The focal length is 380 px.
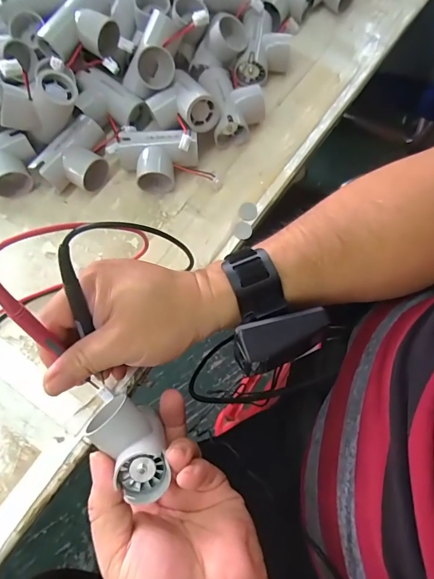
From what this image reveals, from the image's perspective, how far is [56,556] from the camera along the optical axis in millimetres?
936

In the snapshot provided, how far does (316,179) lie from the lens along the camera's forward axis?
1.235 meters

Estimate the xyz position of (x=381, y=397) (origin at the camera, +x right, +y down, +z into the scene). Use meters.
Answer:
(0.112, 0.073, 0.259)

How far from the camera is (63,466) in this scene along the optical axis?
302 mm

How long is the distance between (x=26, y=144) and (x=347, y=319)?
1.140 ft

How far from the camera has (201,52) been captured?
1.249ft

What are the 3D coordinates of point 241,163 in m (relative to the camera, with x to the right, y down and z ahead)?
(0.025, -0.128, 0.385)

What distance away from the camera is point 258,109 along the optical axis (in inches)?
14.80

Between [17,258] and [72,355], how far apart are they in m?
0.150

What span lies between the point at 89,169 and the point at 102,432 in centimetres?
23.4

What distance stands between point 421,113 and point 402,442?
31.10 inches

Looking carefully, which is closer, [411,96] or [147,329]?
[147,329]

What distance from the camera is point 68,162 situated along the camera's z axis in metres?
0.353

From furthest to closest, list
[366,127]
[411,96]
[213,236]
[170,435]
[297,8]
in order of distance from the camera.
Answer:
1. [366,127]
2. [411,96]
3. [297,8]
4. [213,236]
5. [170,435]

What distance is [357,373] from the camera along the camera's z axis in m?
0.293

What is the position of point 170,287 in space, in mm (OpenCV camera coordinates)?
(-32, -2, 260)

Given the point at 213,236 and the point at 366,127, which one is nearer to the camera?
the point at 213,236

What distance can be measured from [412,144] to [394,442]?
3.635ft

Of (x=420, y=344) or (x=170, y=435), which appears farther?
(x=170, y=435)

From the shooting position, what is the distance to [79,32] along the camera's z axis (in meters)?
0.359

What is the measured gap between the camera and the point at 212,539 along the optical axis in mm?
235

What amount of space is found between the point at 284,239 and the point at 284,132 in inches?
6.72

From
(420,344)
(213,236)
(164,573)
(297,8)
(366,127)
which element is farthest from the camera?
(366,127)
